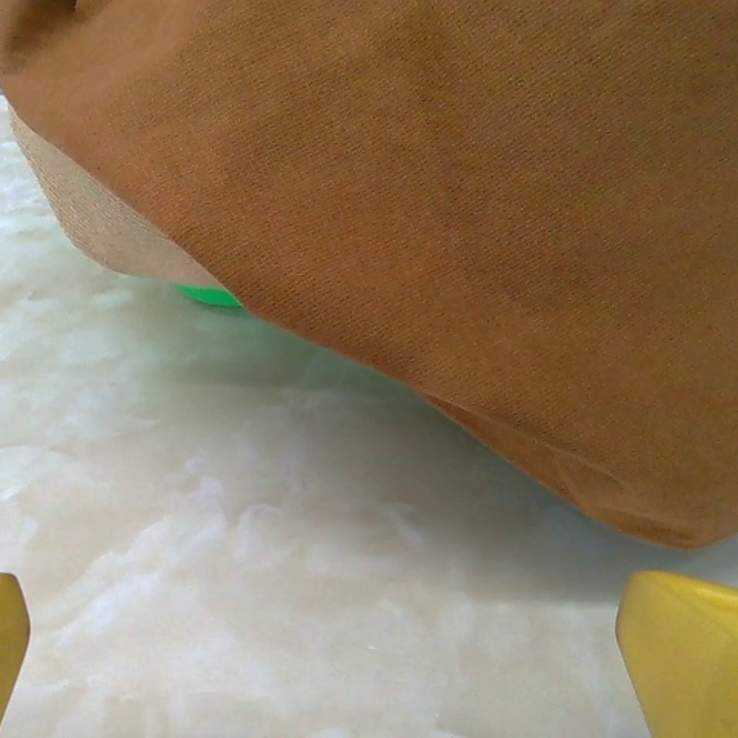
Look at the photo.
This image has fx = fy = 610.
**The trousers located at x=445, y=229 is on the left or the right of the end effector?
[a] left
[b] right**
[b]

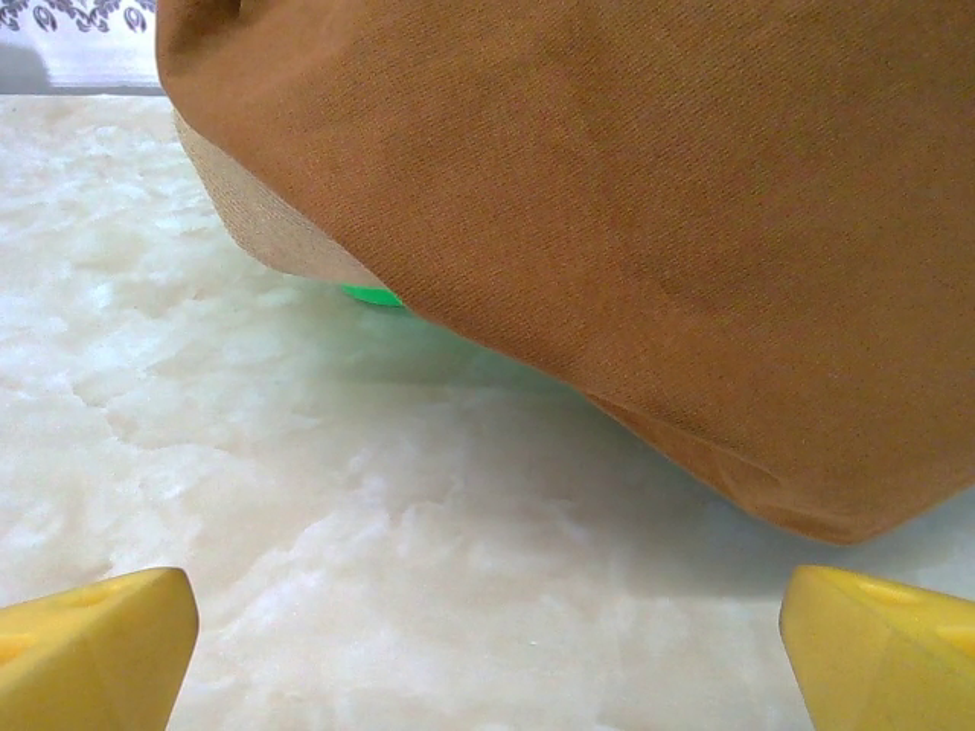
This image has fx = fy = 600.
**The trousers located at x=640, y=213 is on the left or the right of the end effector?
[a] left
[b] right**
[b]

